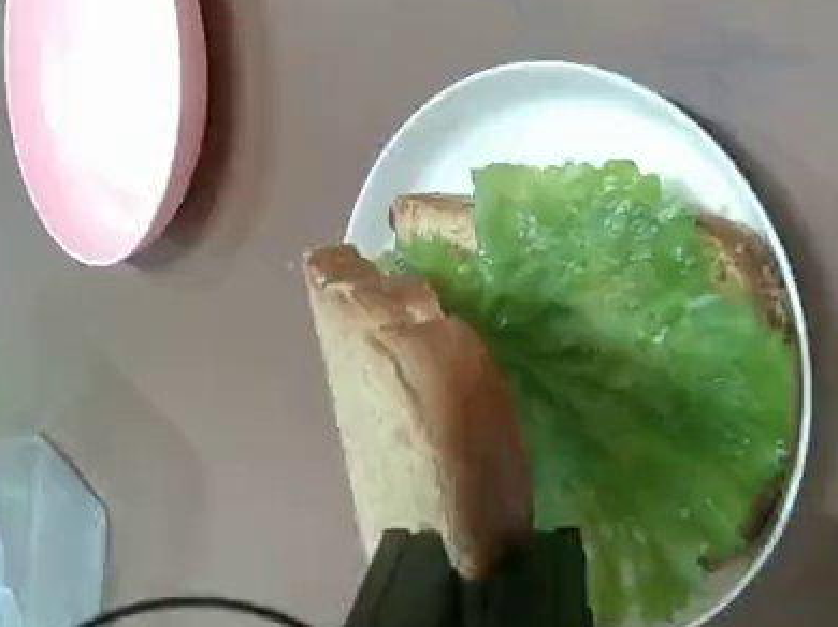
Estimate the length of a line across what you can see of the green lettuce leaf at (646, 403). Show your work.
Actual span ≈ 12.2 cm
Edge pixels: (511, 166), (732, 554)
Span in pixels = √((732 - 511)² + (554 - 166)²) = 447 px
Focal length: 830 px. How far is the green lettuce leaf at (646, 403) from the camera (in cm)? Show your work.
Distance = focal length × actual span / span in pixels = 830 × 12.2 / 447 = 22.7 cm
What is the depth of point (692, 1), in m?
0.235
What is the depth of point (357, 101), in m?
0.331
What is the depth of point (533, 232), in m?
0.235
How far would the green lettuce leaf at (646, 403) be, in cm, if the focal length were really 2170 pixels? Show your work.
Distance = focal length × actual span / span in pixels = 2170 × 12.2 / 447 = 59.2 cm
